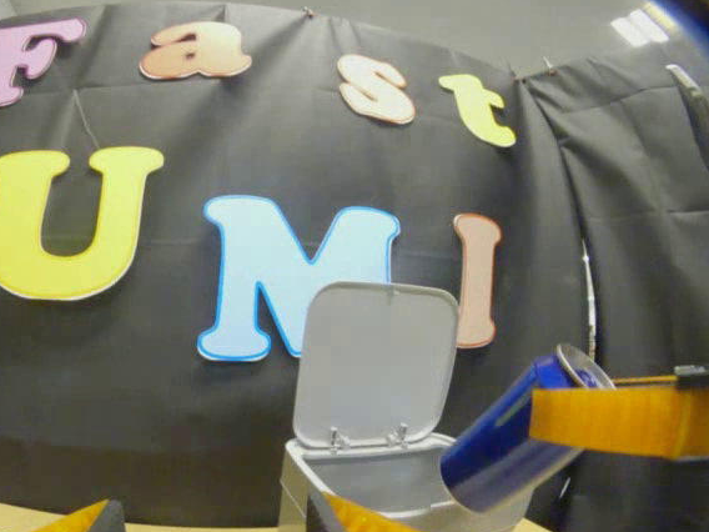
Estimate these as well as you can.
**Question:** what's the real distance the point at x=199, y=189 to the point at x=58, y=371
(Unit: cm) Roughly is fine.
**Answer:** 46

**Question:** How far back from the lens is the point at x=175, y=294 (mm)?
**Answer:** 640

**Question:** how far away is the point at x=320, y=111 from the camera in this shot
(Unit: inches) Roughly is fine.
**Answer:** 32

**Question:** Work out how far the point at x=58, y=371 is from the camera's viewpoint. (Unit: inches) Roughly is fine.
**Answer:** 20

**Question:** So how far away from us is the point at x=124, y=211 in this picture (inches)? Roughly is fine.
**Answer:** 25

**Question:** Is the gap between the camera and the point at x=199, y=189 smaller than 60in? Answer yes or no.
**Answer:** yes

